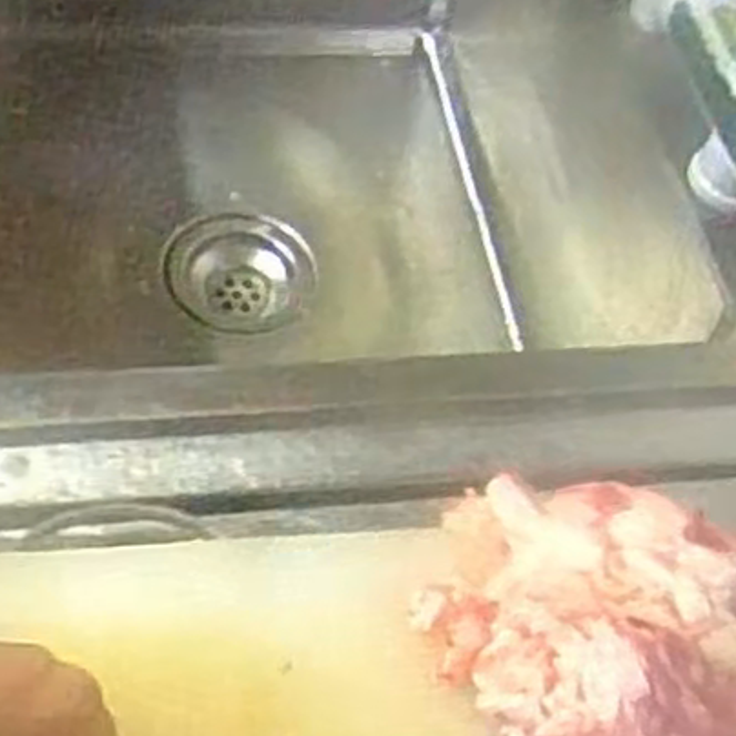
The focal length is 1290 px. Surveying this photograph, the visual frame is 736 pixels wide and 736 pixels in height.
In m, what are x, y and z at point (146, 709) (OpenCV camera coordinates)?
(-0.083, 0.128, 0.481)

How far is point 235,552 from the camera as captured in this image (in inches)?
20.73

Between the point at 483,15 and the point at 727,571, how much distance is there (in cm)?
64.2

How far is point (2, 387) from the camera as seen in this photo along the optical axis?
1.898ft

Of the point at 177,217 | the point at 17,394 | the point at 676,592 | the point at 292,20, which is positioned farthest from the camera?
the point at 292,20

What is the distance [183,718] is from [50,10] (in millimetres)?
672

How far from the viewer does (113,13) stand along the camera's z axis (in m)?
1.021

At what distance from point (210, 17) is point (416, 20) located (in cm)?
17.3

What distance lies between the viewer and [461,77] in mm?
1078

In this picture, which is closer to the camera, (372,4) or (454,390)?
(454,390)

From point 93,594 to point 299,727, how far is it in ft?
0.307

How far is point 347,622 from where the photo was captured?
51.5 cm

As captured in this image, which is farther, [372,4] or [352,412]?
[372,4]

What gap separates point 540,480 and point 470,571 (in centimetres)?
8.5

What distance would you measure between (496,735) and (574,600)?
60 millimetres

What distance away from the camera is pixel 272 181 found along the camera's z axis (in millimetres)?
1016

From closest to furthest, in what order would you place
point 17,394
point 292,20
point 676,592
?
point 676,592 < point 17,394 < point 292,20

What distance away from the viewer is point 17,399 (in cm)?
57.5

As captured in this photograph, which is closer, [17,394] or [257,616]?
[257,616]

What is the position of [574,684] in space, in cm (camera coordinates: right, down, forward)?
(7.0, 10.8, 45.6)

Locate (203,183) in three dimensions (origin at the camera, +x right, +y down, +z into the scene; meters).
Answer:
(-0.129, -0.145, 0.999)

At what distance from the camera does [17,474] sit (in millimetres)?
554

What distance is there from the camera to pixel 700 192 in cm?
72.9
